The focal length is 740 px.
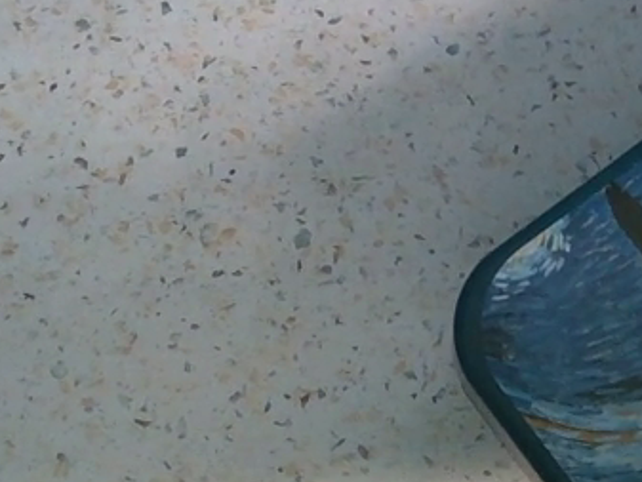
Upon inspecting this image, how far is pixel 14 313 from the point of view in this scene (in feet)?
0.638

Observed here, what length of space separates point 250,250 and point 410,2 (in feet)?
0.254

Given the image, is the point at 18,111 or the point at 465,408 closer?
the point at 465,408

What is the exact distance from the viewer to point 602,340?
9.8 cm

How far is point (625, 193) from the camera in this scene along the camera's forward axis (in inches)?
4.07

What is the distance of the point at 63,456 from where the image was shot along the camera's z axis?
0.602ft

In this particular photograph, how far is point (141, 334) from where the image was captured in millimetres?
188

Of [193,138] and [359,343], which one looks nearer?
[359,343]

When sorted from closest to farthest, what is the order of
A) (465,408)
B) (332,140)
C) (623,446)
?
1. (623,446)
2. (465,408)
3. (332,140)

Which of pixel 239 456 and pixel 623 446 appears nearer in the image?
pixel 623 446

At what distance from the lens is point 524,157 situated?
0.607 ft

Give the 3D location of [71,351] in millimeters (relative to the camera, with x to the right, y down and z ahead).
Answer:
(-60, 28, 190)

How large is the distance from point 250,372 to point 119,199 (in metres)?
0.056

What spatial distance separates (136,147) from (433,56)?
80 millimetres

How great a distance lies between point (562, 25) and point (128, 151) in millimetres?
117

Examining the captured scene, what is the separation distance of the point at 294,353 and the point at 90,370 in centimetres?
5.0

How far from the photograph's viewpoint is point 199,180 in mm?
196

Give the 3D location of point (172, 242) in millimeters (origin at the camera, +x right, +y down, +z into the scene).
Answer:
(-36, 1, 193)

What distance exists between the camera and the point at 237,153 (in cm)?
19.7

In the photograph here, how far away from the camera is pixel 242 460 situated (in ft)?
0.579

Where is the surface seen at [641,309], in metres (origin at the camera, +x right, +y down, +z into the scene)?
(0.045, 0.009, 0.098)

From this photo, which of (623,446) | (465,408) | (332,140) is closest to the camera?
(623,446)

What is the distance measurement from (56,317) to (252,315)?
0.160 feet
